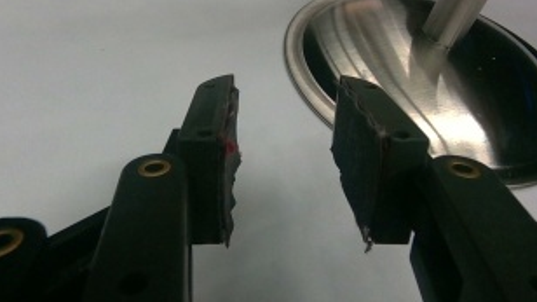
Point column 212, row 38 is 0.0 cm above the table.
